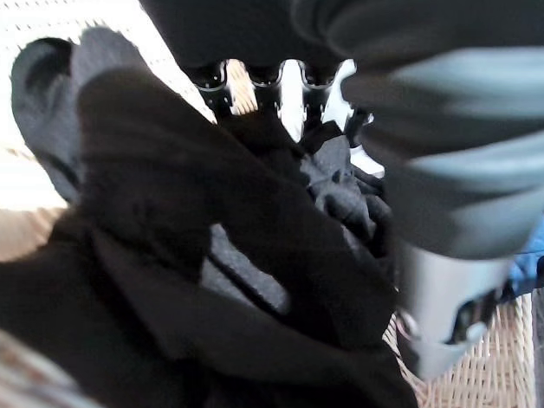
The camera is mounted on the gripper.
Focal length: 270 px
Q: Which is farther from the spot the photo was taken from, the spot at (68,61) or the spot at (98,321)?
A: The spot at (68,61).
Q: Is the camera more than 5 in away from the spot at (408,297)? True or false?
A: False.
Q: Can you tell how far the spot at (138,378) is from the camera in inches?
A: Approx. 2.7 in.
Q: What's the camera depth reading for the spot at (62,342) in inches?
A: Approx. 2.6 in.
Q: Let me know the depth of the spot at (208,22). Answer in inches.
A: Approx. 2.8 in.
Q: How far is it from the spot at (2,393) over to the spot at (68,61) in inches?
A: Approx. 5.1 in.
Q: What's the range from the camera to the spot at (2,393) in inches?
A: Approx. 2.6 in.
